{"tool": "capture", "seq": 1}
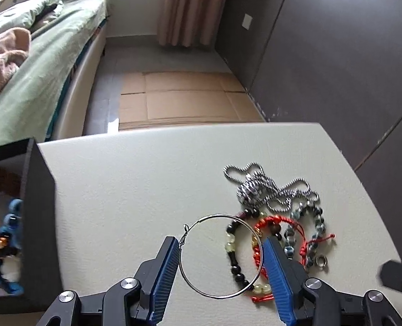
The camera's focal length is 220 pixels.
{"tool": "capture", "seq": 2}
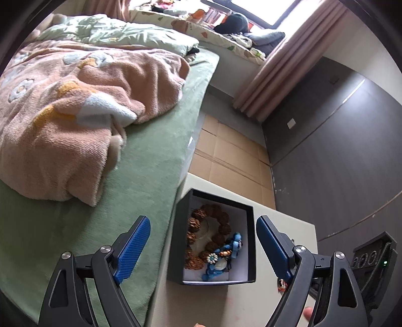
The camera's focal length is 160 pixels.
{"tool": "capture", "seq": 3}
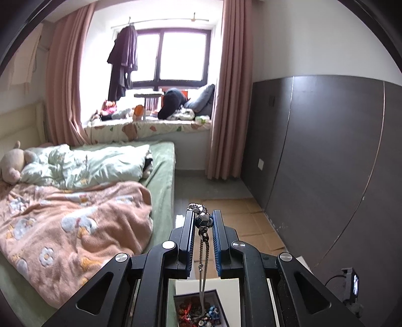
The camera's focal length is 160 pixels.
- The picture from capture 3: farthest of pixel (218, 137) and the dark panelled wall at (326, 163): Pixel (218, 137)
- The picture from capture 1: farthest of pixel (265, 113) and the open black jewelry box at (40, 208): Pixel (265, 113)
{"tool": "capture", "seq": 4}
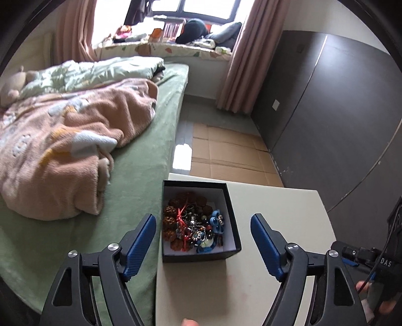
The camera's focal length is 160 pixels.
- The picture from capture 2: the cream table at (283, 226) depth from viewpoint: 32.3 centimetres
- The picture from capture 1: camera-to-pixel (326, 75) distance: 62.8 centimetres
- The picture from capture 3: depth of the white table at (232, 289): 34.0 centimetres
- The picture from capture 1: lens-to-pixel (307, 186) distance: 21.3 centimetres
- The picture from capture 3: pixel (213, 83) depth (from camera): 170.4 centimetres
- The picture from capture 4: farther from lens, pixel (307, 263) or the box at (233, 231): The box at (233, 231)
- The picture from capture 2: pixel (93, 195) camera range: 15.4 centimetres
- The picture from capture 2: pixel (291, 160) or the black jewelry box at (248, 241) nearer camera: The black jewelry box at (248, 241)
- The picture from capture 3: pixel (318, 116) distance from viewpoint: 67.3 centimetres
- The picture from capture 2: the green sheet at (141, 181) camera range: 22.6 centimetres
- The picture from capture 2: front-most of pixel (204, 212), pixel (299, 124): Pixel (204, 212)
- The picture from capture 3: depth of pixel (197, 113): 173.2 centimetres
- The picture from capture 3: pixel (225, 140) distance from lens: 158.0 centimetres
